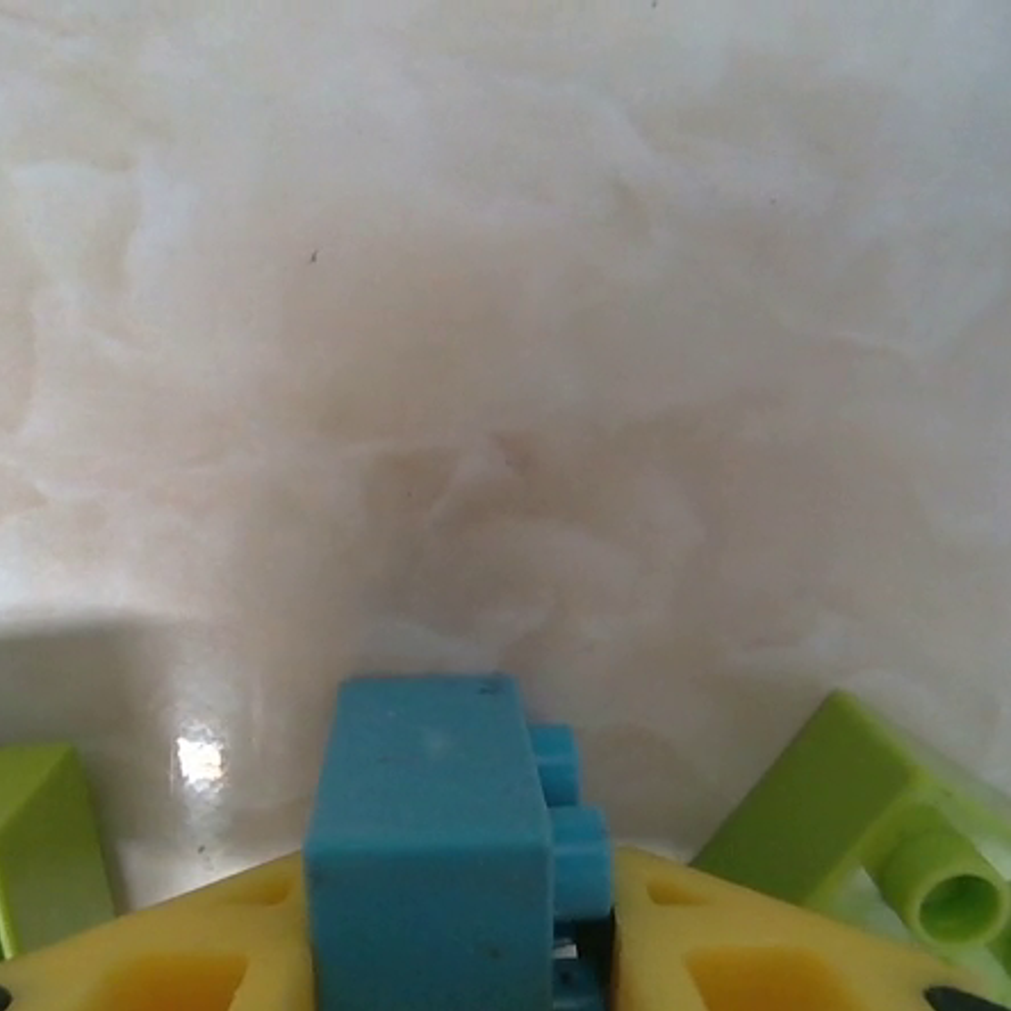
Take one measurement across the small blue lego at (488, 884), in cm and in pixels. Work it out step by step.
Real span ≈ 2.5 cm
Endpoints: (306, 884), (611, 884)
Apparent span = 611 - 306 = 305 px
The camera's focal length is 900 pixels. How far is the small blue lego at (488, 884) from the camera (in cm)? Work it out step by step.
Depth = focal length * real span / apparent span = 900 * 2.5 / 305 = 7.4 cm
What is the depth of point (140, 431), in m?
0.090
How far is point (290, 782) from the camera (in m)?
0.101
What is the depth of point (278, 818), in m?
0.102
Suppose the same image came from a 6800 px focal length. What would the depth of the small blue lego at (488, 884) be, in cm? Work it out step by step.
Depth = focal length * real span / apparent span = 6800 * 2.5 / 305 = 55.7 cm
